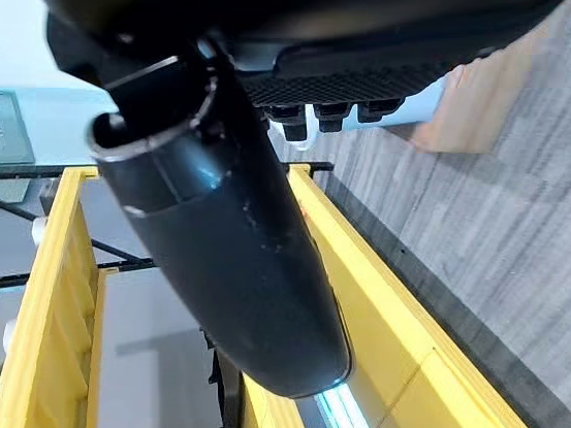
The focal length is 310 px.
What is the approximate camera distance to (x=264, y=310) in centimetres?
7.3

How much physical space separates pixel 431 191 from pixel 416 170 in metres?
0.08

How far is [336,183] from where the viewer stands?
138.2 cm

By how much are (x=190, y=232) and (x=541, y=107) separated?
78.5cm

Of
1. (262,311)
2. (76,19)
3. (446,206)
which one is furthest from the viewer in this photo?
(446,206)

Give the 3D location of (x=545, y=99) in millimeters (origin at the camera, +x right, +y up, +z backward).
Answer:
(514, 227, -588)

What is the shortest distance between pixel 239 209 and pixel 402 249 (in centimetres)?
103.3

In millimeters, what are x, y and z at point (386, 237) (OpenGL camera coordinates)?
(357, -82, -1080)

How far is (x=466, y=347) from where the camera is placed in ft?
2.63

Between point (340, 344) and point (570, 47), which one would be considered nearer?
point (340, 344)

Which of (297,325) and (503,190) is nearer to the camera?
(297,325)

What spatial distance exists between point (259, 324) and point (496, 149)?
806mm

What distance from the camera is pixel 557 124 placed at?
0.57 metres

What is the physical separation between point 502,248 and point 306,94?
801 millimetres

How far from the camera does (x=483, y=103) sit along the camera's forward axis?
0.62 m

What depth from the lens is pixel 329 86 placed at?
0.07 metres

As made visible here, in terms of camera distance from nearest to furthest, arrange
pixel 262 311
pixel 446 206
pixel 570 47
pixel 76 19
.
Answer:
1. pixel 76 19
2. pixel 262 311
3. pixel 570 47
4. pixel 446 206

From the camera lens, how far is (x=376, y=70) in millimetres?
62

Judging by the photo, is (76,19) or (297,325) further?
(297,325)

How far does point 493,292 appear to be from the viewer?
0.72 m

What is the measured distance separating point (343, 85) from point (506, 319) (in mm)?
845

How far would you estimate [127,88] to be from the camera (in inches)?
2.07

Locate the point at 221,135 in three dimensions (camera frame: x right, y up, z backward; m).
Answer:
(-0.011, 0.014, -0.056)
